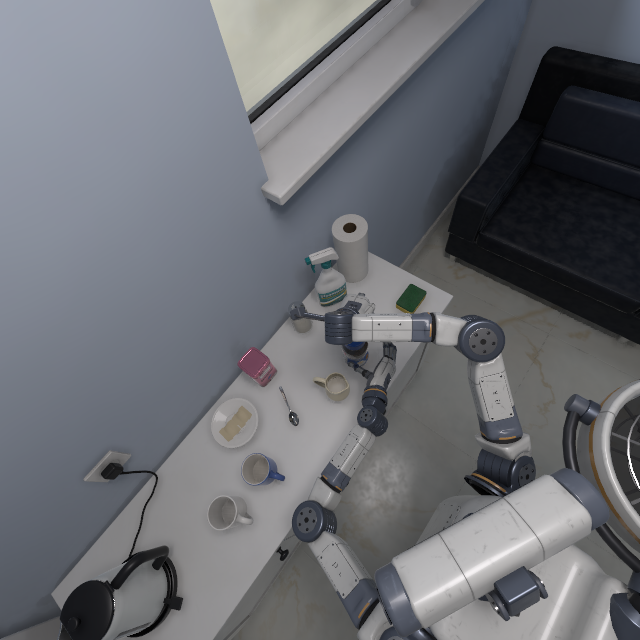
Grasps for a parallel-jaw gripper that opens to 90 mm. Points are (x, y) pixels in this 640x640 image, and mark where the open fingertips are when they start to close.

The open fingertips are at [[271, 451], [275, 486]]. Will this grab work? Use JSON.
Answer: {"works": true}

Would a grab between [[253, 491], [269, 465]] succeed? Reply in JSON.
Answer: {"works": false, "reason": "finger_hits_object"}

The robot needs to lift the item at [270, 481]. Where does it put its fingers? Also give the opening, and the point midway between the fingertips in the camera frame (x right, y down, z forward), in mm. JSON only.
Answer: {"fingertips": [[261, 487], [276, 461]], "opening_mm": 76, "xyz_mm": [-138, 418, 953]}

